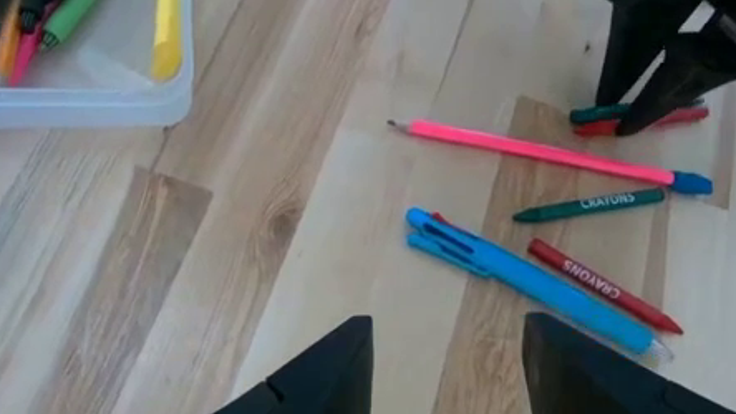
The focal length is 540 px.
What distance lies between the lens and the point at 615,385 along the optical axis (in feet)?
0.229

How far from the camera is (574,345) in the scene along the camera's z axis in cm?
8.4

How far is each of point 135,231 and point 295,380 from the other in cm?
20.8

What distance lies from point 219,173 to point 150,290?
0.065 m

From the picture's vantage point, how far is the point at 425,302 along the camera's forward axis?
0.838ft

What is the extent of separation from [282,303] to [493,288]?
0.335ft

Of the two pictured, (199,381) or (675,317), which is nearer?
(199,381)

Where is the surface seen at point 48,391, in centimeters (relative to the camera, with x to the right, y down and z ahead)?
(-13.4, 7.8, 22.8)

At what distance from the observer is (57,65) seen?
0.284 metres

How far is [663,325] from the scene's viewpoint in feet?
0.841

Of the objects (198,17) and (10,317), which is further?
(198,17)

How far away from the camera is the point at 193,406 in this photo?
0.230 m

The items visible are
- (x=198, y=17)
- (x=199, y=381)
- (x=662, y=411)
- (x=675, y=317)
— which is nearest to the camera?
(x=662, y=411)

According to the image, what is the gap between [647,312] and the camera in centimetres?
25.8

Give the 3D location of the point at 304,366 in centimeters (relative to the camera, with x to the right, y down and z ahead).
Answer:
(-0.9, 2.4, 7.9)

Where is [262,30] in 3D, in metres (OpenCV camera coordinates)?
(-0.057, -0.096, 0.306)

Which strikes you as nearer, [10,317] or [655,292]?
[10,317]

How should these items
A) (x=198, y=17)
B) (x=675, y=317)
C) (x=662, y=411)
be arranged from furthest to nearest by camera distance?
(x=198, y=17)
(x=675, y=317)
(x=662, y=411)

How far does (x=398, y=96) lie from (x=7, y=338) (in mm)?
216

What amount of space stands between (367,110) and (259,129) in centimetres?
5.7

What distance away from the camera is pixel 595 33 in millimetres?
328

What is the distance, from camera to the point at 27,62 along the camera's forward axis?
0.899ft

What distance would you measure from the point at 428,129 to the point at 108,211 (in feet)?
0.530
